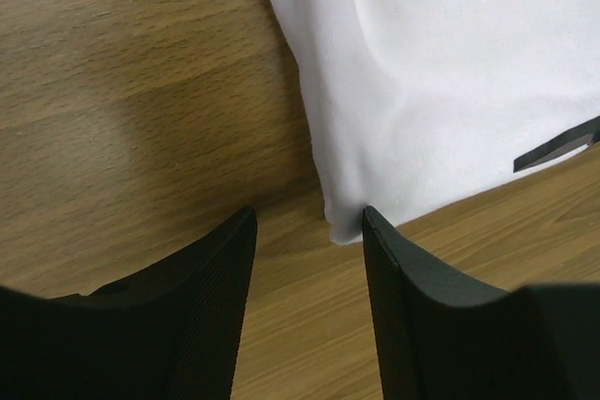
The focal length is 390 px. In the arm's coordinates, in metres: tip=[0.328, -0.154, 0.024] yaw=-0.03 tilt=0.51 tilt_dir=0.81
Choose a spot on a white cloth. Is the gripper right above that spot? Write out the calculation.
White cloth: pixel (453, 41)
Spot straight below the gripper: (299, 201)
Gap right in the image ~ 0.055 m
Gap up in the image ~ 0.060 m
Image right, in the arm's axes = (cos(yaw), sin(yaw)) = (cos(-0.03), sin(-0.03)) = (1.000, -0.030)
Image up, in the arm's axes = (-sin(yaw), cos(yaw)) = (0.030, 1.000)
Move = gap right * image right + gap up * image up = 0.055 * (1.000, -0.030) + 0.060 * (0.030, 1.000) = (0.057, 0.058) m
Goal = tip + move = (0.328, -0.154) + (0.057, 0.058) = (0.385, -0.096) m
Distance to move = sqrt(0.057**2 + 0.058**2) = 0.081 m
Lined up (within 0.02 m)? 0.081 >= 0.02, so no
